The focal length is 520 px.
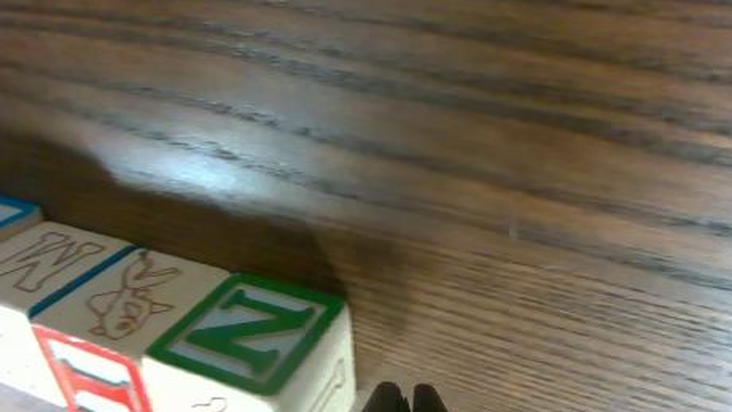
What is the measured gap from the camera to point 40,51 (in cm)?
11.7

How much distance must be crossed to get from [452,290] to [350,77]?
0.044 metres

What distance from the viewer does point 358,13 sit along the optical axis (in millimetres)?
82

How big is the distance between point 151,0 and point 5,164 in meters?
0.076

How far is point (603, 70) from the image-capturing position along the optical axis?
0.070 metres

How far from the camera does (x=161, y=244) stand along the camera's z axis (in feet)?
0.425

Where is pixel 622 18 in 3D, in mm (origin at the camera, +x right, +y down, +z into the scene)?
(34, -25, 66)

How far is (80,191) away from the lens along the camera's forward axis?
0.438ft

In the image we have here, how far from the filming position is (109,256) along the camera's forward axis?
12.9 cm

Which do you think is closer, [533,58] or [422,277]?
[533,58]

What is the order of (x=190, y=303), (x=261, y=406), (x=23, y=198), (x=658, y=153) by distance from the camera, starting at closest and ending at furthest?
(x=658, y=153)
(x=261, y=406)
(x=190, y=303)
(x=23, y=198)

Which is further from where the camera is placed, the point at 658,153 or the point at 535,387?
the point at 535,387

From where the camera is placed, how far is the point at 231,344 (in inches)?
4.00

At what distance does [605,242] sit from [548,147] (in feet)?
0.061

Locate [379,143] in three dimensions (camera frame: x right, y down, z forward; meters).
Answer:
(0.003, -0.011, 0.091)

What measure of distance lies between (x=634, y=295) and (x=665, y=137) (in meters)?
0.027

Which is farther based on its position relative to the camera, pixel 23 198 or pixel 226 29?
pixel 23 198

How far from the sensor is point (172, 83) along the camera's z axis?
0.343 feet

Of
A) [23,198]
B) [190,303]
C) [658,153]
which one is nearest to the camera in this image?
[658,153]

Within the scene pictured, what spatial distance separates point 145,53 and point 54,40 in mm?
24

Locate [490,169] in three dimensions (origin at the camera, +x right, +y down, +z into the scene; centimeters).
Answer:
(2.1, -0.6, 8.4)

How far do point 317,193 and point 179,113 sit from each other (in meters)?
0.033

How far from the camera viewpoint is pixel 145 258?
0.128 metres
